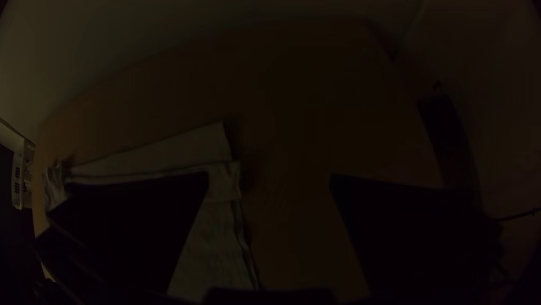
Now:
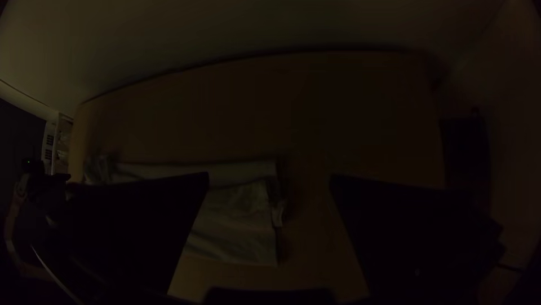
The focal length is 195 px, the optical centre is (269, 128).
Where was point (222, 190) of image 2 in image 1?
[168, 168]
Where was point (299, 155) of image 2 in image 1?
[248, 115]
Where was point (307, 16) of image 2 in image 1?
out of view
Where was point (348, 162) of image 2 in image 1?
[304, 113]
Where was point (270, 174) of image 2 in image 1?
[218, 139]
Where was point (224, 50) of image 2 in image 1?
[171, 41]
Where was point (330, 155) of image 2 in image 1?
[282, 109]
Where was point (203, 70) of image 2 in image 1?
[152, 61]
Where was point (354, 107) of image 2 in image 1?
[300, 64]
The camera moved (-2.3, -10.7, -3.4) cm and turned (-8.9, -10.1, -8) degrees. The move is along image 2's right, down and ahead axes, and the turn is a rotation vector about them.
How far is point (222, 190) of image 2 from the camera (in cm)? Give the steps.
Same point in image 1: (168, 168)
Lens distortion: too large to triangulate
Estimated depth ~ 31.1 cm
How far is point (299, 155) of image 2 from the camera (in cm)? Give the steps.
Same point in image 1: (248, 115)
Lens distortion: small
Corrected for the turn = (248, 115) rotated by (8.9, 10.1, 8) degrees = (287, 84)
Disparity in y = 84 - 155 = -71 px
Pixels from centre = 84 - 128 = -44 px
Depth = (focal length * move down - pixels from centre * move ahead) / disparity = (195 * (-10.7) - (-44) * (-3.4)) / (-71) = (-2086.5 - 149.6) / (-71) = -2236.1 / (-71) = 31.5 cm
